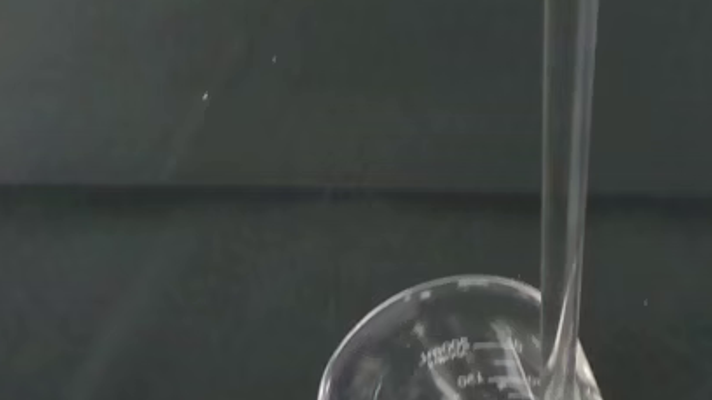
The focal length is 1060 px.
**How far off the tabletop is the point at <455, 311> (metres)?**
~0.09 m.

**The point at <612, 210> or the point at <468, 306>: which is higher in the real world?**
The point at <468, 306>.

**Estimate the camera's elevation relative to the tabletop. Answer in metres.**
~0.31 m.

